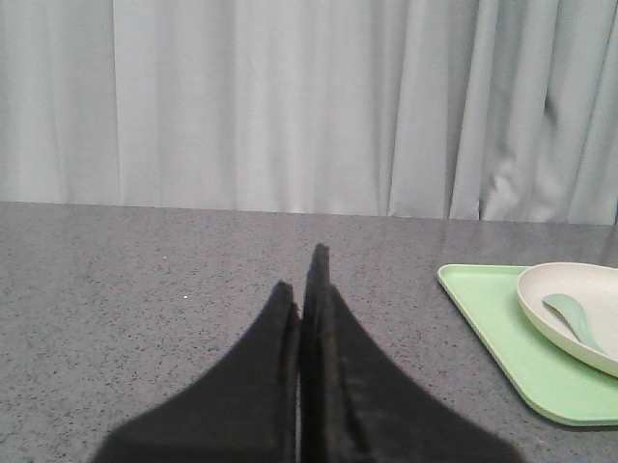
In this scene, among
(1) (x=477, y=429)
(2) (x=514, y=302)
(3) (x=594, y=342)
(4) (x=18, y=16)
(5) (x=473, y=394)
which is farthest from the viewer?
(4) (x=18, y=16)

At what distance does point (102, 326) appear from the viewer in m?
0.463

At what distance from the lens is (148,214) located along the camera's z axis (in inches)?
29.12

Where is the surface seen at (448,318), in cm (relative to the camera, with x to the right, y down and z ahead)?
(15.2, 11.9, 52.1)

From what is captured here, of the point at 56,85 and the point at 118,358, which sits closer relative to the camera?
the point at 118,358

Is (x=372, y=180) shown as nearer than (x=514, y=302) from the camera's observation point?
No

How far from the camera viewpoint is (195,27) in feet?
2.245

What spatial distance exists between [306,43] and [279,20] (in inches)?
1.99

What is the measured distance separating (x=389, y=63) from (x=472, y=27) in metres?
0.134

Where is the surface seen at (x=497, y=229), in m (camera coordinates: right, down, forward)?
(0.315, 0.032, 0.798)

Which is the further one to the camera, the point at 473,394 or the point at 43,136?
the point at 43,136

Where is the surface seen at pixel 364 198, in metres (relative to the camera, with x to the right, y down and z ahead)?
(0.093, -0.020, 0.807)

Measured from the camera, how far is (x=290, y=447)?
0.243ft

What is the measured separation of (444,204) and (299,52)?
1.158 feet

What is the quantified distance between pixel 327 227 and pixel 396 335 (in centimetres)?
29.2

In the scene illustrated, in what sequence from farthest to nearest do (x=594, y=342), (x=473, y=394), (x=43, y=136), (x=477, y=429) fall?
(x=43, y=136), (x=594, y=342), (x=473, y=394), (x=477, y=429)

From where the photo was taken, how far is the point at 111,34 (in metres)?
0.675

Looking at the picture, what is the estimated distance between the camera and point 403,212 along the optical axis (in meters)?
0.819

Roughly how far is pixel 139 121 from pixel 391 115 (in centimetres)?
39.0

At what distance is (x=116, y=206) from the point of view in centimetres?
76.1

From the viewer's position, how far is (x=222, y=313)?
0.498m

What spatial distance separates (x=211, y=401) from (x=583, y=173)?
35.69 inches

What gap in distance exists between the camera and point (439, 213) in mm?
827
